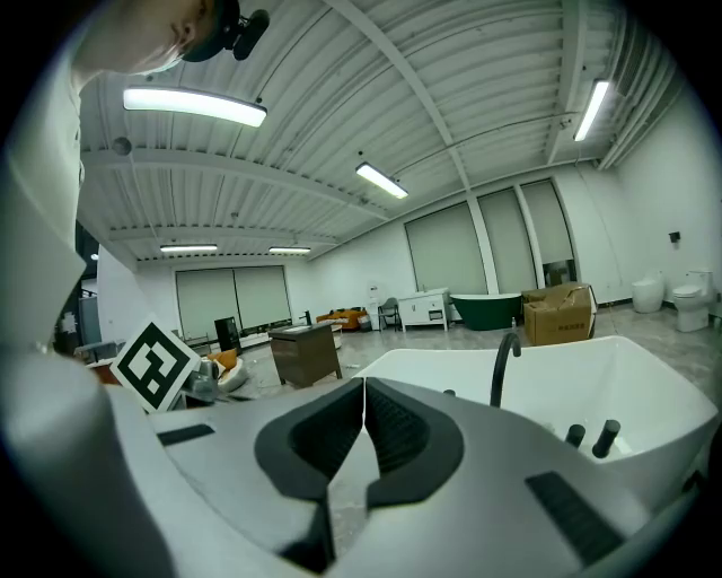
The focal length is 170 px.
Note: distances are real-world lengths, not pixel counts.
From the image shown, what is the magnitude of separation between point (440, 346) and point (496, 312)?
1152 mm

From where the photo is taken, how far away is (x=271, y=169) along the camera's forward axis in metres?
1.868

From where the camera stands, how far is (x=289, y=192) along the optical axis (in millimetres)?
2525

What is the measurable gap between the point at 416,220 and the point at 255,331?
550.9 centimetres

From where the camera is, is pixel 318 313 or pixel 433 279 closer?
pixel 433 279

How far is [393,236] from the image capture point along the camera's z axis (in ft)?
14.031

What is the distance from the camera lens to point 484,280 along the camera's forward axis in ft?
10.175

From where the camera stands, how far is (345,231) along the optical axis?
4822mm

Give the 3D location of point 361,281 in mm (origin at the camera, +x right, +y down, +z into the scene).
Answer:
(-27, -215, 4911)

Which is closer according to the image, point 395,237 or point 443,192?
point 443,192

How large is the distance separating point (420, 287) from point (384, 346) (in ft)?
5.726

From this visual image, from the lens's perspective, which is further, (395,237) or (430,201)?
(395,237)

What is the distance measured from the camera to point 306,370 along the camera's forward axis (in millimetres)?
1595

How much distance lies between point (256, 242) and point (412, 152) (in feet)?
13.627

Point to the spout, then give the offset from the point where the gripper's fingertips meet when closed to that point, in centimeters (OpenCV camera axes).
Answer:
(501, 369), offset (30.1, 11.8, 17.5)

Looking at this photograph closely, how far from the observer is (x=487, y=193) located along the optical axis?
286.6 centimetres

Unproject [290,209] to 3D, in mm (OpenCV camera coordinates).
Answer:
(-1423, -1576, 3043)

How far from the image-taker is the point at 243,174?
162.7 centimetres
